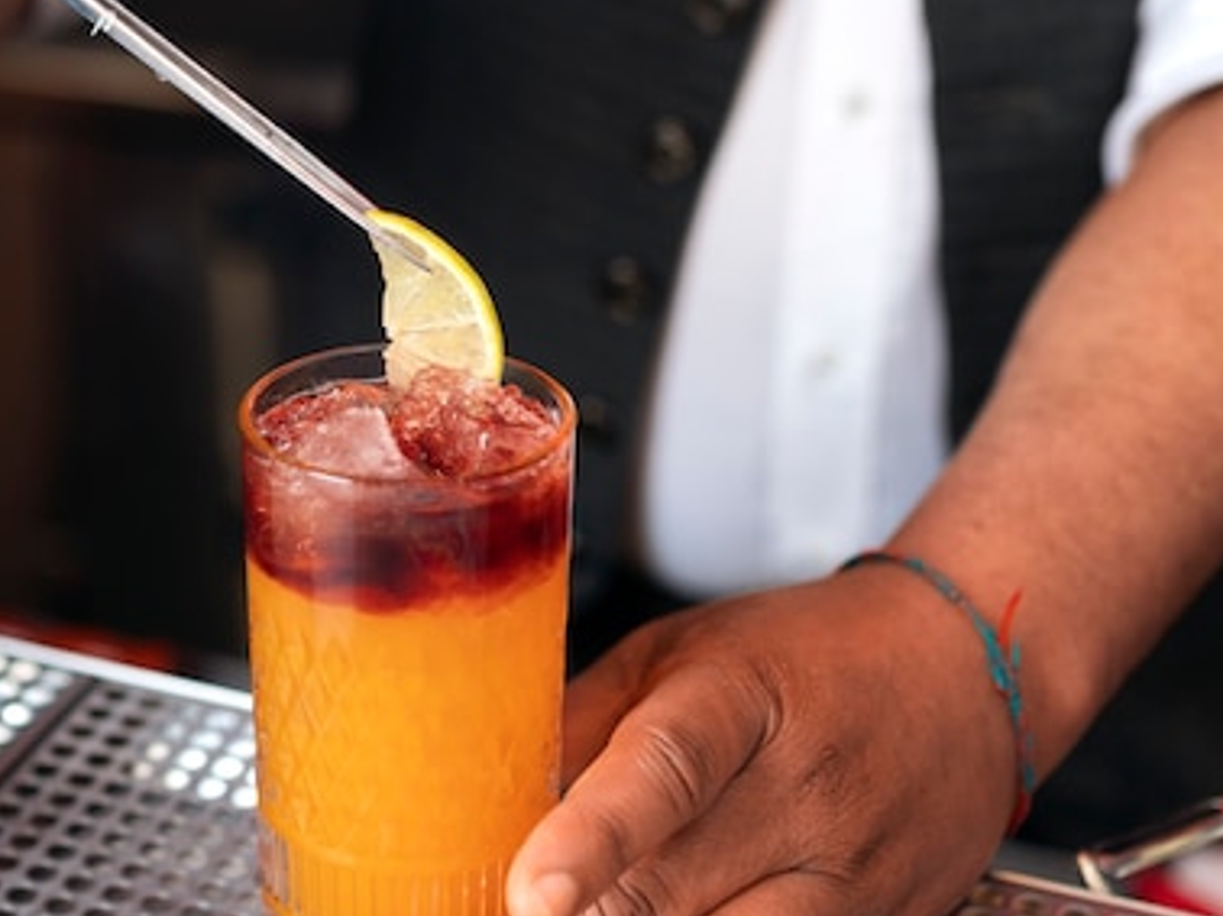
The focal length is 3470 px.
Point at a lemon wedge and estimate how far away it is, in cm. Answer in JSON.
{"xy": [431, 305], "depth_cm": 76.4}
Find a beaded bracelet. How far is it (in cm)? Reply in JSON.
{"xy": [991, 655], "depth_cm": 83.6}
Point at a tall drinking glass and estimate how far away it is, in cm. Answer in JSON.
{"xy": [396, 665], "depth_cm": 72.4}
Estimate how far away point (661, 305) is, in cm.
111.8
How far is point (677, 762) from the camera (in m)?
0.739
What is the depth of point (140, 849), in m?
0.817
